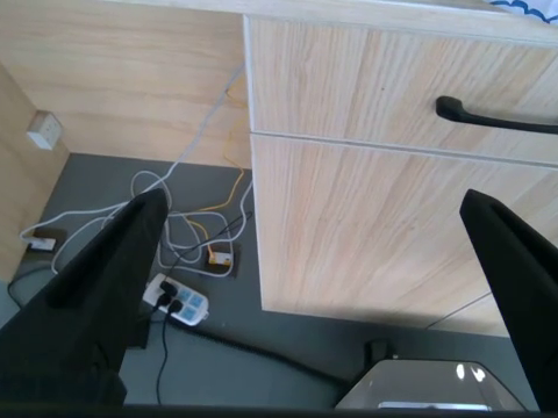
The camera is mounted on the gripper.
How far is the spot at column 363, row 361 from the spot at column 145, row 236? Answer in centimetres. Use a full sentence.
Answer:
A straight line from the spot at column 363, row 361 to the spot at column 145, row 236 would be 96.1 cm long.
Do you think the spot at column 413, row 58 or the spot at column 145, row 236 is closer to the camera? Use a full sentence.
Answer:
Depth-wise, of the spot at column 413, row 58 and the spot at column 145, row 236, the nearer is the spot at column 145, row 236.
In this picture, how far from the camera is the spot at column 363, row 361? Answer in centimetres. Use a full sentence.
Answer:
From where the picture was taken, the spot at column 363, row 361 is about 95.8 cm away.
Which is further into the scene, the spot at column 134, row 158 or the spot at column 293, row 267? Use a full sentence.
Answer:
Comparing the spot at column 293, row 267 and the spot at column 134, row 158, the more distant object is the spot at column 134, row 158.
